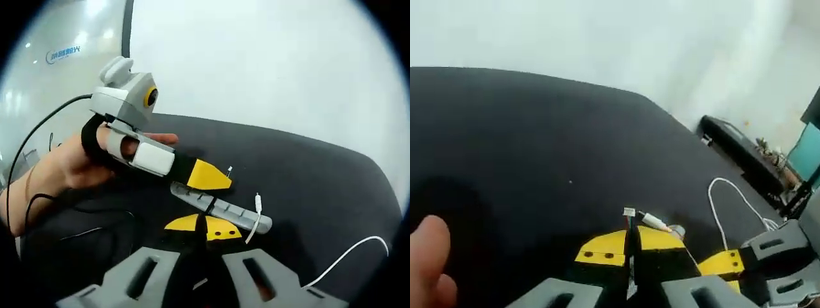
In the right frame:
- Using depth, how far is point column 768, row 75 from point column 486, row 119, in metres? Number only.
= 2.133
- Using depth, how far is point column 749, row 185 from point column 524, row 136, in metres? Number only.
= 0.478
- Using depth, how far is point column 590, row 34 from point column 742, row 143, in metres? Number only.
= 1.103
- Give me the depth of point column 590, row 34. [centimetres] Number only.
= 32.4
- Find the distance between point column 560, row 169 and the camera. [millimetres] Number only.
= 168
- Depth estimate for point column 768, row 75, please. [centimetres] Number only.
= 134.2
